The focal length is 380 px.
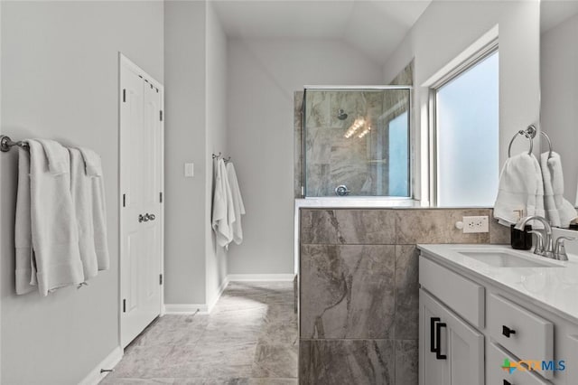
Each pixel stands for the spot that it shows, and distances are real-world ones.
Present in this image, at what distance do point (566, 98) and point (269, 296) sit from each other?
300 cm

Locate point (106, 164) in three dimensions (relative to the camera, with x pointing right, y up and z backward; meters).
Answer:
(-1.13, 0.18, -2.32)

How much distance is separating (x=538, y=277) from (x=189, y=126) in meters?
2.84

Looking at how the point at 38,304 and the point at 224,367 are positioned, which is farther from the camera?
the point at 224,367

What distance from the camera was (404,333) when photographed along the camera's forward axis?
6.08ft

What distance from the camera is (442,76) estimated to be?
3039mm

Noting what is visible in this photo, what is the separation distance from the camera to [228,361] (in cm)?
239

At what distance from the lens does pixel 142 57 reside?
287cm

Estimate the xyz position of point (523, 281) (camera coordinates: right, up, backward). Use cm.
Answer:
(73, -28, -117)

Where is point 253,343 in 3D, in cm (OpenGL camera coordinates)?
(-25, -107, -266)

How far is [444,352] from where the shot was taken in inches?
61.0

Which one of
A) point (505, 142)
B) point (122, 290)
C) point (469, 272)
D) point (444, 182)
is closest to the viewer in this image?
point (469, 272)

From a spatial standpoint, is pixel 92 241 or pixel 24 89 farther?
pixel 92 241

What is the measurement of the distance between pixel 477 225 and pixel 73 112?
214 cm

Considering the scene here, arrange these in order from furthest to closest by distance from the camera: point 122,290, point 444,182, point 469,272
point 444,182 > point 122,290 > point 469,272

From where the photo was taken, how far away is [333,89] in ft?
11.8

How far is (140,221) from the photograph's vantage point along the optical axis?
2.85 metres

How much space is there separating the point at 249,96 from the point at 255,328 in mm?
2708

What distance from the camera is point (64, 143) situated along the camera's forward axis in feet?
6.18

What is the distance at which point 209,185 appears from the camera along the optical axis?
138 inches

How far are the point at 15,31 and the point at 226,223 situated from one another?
237 cm

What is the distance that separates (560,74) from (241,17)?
124 inches

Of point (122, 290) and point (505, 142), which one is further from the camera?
point (122, 290)
